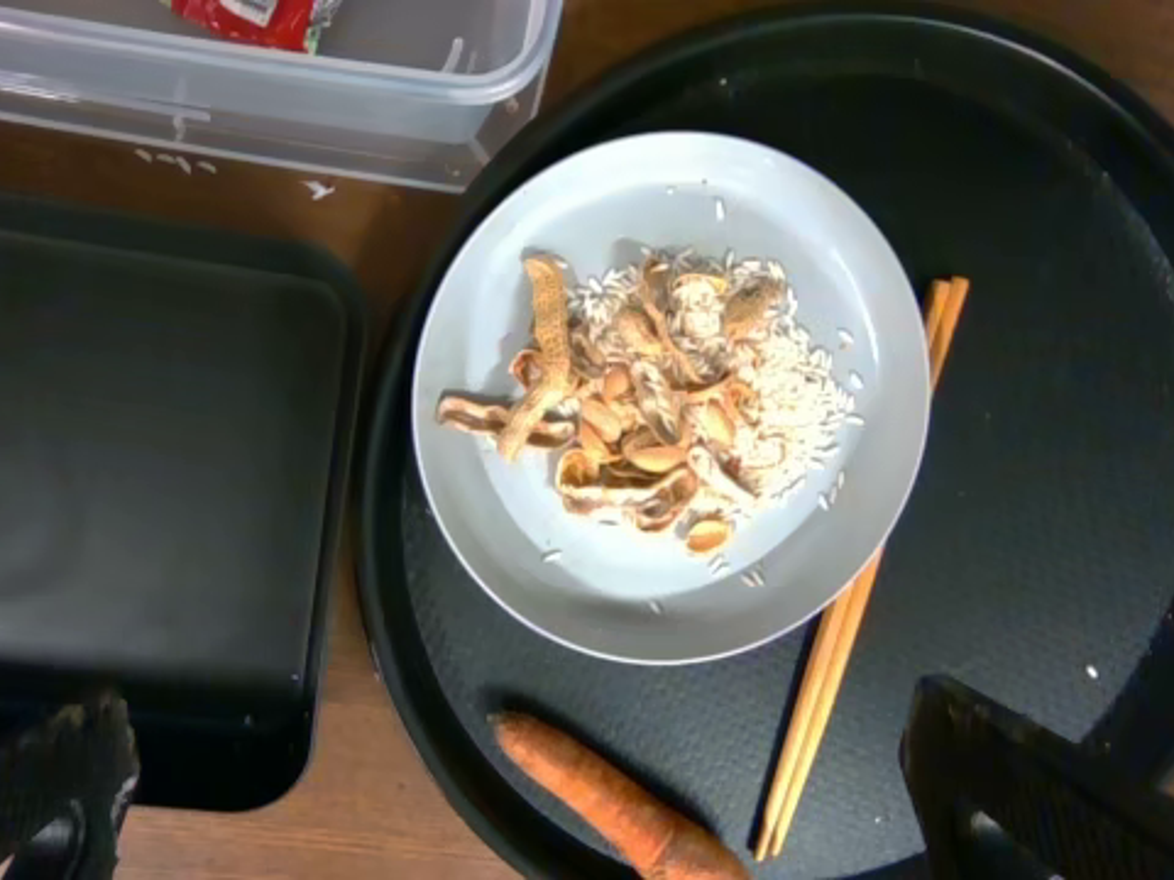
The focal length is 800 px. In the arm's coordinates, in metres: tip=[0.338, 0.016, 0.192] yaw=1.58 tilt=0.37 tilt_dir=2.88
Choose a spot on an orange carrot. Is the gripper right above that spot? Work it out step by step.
Orange carrot: pixel (553, 761)
Going straight down, the gripper lands at: (466, 487)
Gap right in the picture ≈ 0.033 m
Gap up in the picture ≈ -0.104 m
Picture right, in the arm's axes = (cos(yaw), sin(yaw)) = (cos(1.58), sin(1.58)) = (-0.009, 1.000)
Picture up, in the arm's axes = (-sin(yaw), cos(yaw)) = (-1.000, -0.009)
Move = gap right × picture right + gap up × picture up = 0.033 × (-0.009, 1.000) + (-0.104) × (-1.000, -0.009) = (0.104, 0.034) m
New position = tip + move = (0.338, 0.016) + (0.104, 0.034) = (0.442, 0.050) m
Length of the move = √(0.104² + 0.034²) = 0.109 m
Lined up (within 0.02 m)? 0.109 ≥ 0.02, so no
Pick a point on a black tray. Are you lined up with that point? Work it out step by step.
Black tray: pixel (1074, 585)
Going straight down, the gripper lands at: (466, 487)
Gap right in the picture ≈ 0.253 m
Gap up in the picture ≈ -0.045 m
Picture right, in the arm's axes = (cos(yaw), sin(yaw)) = (cos(1.58), sin(1.58)) = (-0.009, 1.000)
Picture up, in the arm's axes = (-sin(yaw), cos(yaw)) = (-1.000, -0.009)
Move = gap right × picture right + gap up × picture up = 0.253 × (-0.009, 1.000) + (-0.045) × (-1.000, -0.009) = (0.043, 0.253) m
New position = tip + move = (0.338, 0.016) + (0.043, 0.253) = (0.381, 0.269) m
Length of the move = √(0.043² + 0.253²) = 0.257 m
Lined up (within 0.02 m)? 0.257 ≥ 0.02, so no
